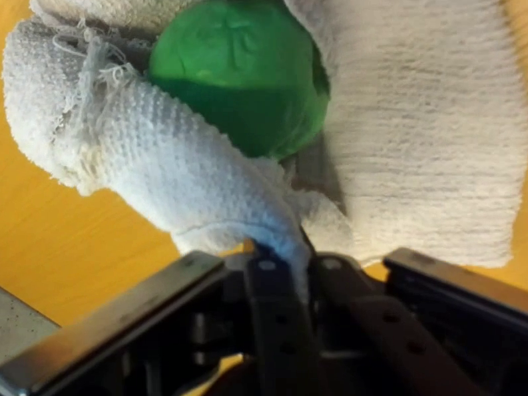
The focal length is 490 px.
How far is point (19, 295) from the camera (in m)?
0.61
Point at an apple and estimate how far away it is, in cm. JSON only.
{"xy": [240, 75], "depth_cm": 18.8}
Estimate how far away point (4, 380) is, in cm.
8.6
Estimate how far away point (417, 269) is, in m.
0.12
